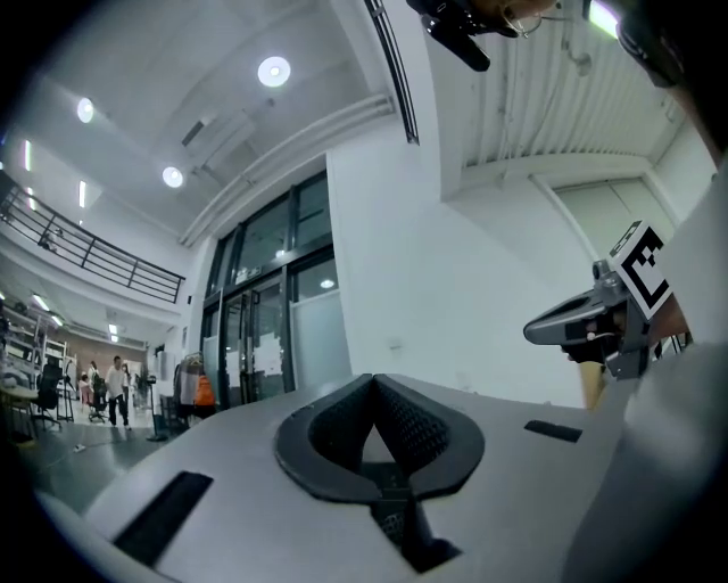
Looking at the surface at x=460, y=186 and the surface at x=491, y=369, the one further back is the surface at x=460, y=186.
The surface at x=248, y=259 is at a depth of 288 cm.
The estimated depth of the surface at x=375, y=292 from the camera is 144 cm.
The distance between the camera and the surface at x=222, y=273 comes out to 304 cm.
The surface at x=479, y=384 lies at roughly 99 cm from the camera.
